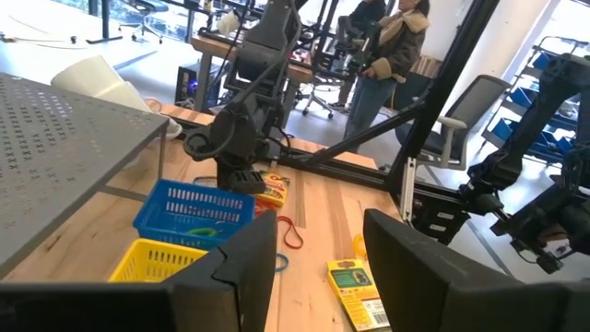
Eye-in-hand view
1. How far does the camera sit from the spot at <553, 29>?
A: 7.6 meters
B: 3.7 meters
B
2. depth from camera for the spot at <216, 126>
A: 0.2 meters
B: 0.8 meters
C: 0.4 meters
C
3. Which is closest to the camera between the spot at <128, 61> and the spot at <462, 113>?
A: the spot at <462, 113>
B: the spot at <128, 61>
A
4. How far is the spot at <513, 96> from me, looking through this camera?
A: 2.1 meters
B: 7.7 meters
C: 4.0 meters
C
5. Depth estimate for the spot at <76, 53>, please.
A: 0.9 meters
B: 3.3 meters
C: 1.7 meters
B
6. Where along the depth axis is the spot at <518, 100>, counting from the camera?
A: 3.9 meters
B: 2.5 meters
C: 6.3 meters
D: 1.5 meters
A
